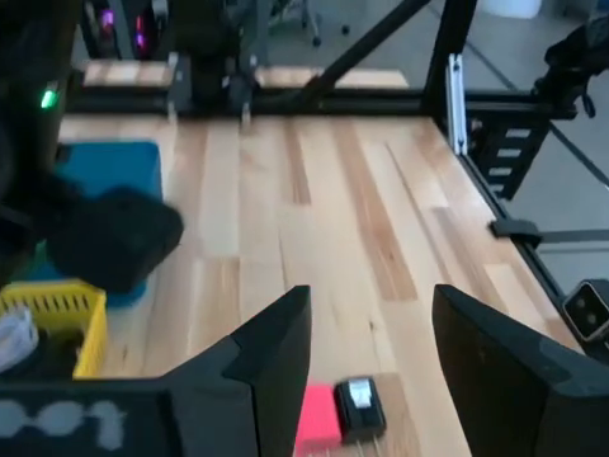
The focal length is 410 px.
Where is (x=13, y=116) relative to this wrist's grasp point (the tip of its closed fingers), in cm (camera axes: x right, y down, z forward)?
(-13.5, -6.5, 6.6)

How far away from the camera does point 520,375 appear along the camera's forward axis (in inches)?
2.39

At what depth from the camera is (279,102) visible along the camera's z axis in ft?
2.172

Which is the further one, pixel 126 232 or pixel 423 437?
pixel 423 437

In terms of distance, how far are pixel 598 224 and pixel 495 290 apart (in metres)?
1.912

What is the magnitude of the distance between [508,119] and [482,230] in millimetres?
335

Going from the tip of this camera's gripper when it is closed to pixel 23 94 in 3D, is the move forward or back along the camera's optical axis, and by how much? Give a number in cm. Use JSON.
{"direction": "forward", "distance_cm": 6.4}

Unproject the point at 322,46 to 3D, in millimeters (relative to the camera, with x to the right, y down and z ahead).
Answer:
(152, -1449, 3274)

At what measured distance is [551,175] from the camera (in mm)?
2174

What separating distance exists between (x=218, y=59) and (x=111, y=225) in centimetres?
46.8

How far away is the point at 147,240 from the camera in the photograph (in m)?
0.188

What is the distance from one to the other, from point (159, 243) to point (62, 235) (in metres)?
0.039

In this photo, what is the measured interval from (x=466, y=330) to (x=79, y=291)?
330 millimetres

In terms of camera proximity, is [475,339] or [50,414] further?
[475,339]

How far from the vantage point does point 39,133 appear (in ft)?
0.607

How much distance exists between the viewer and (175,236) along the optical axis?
211mm

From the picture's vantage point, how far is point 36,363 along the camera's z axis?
0.311 metres

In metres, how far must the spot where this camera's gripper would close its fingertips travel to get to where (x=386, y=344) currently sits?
0.280

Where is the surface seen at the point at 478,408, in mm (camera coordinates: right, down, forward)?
(34, 35, 76)

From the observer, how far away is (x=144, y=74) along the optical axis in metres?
0.729

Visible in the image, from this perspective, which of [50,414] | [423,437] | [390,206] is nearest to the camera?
[50,414]

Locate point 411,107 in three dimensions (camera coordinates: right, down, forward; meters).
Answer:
(0.186, -0.209, 0.698)

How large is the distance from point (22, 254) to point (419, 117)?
63.4 centimetres

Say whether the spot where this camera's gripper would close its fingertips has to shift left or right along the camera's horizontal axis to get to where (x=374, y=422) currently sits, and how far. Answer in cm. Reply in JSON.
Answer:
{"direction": "right", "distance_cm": 3.1}

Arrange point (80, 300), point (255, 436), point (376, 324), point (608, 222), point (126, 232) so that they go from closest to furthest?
point (255, 436), point (126, 232), point (80, 300), point (376, 324), point (608, 222)

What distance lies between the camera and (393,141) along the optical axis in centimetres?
64.0

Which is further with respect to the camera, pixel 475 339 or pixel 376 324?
pixel 376 324
